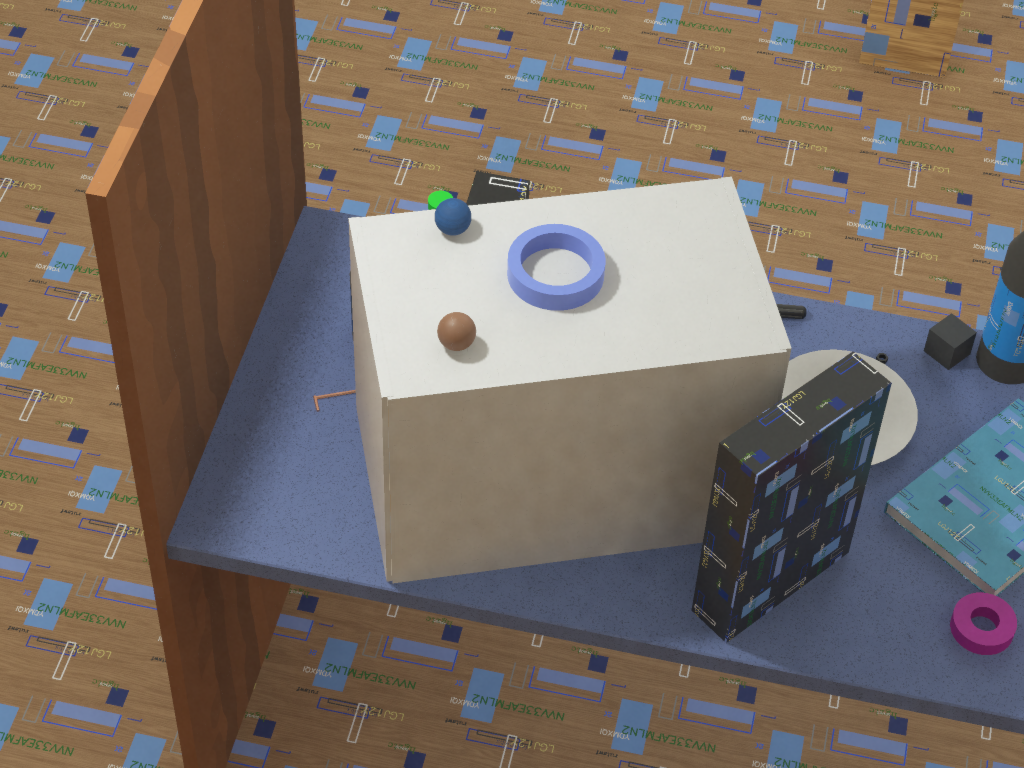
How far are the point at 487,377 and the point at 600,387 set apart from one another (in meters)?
0.118

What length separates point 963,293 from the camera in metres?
3.550

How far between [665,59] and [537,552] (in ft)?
5.604

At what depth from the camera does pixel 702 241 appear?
7.563 feet

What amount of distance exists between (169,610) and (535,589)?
441 mm

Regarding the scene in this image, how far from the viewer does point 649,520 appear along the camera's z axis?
2.393 m

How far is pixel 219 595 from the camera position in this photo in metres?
2.718

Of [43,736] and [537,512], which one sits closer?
[537,512]

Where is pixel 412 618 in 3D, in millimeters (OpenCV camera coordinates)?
(-144, 338, 3106)

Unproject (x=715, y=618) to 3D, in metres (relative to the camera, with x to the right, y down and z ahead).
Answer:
(0.222, 0.256, 2.348)

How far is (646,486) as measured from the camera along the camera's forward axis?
2.343 metres

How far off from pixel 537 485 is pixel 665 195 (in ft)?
1.138

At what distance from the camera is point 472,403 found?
7.151ft

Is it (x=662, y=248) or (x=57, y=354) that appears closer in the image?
(x=662, y=248)

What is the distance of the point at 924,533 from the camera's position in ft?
8.014

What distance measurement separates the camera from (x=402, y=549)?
2.350 m

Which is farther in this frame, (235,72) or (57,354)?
(57,354)
